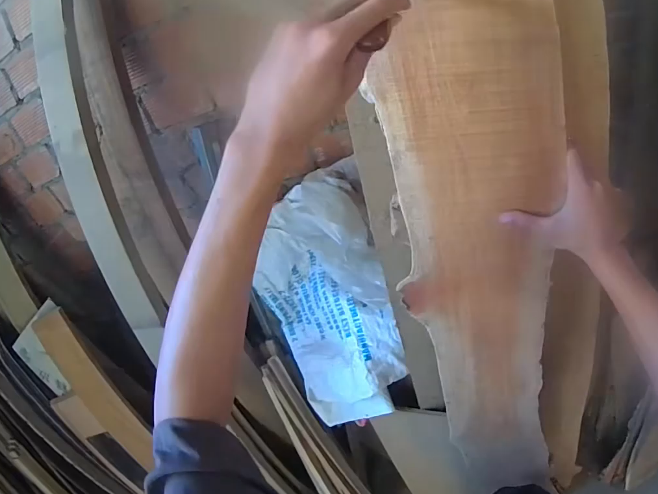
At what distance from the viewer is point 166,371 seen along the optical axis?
0.29 metres

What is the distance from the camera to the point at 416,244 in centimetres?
49.6

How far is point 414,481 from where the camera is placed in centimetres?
121.1

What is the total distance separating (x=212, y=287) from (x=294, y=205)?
67.7 cm

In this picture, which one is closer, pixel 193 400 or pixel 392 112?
pixel 193 400

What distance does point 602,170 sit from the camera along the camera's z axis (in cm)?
43.9

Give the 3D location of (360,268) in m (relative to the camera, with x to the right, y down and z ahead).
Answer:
(0.065, 0.044, 0.838)

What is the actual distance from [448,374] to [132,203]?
741 millimetres

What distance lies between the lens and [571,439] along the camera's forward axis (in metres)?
0.82

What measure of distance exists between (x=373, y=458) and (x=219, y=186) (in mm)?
1363

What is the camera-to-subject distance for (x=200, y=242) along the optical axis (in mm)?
282

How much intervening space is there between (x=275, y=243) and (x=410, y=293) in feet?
1.60

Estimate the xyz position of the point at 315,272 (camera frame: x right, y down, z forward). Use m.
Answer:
(-0.035, 0.063, 1.006)

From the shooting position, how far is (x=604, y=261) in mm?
375

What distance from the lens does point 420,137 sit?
1.384 feet

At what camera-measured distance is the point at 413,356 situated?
32.35 inches

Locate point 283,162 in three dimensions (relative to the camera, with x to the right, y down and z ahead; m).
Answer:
(-0.033, -0.057, 0.275)

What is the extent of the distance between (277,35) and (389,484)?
1.52 m

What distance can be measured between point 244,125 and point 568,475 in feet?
4.32
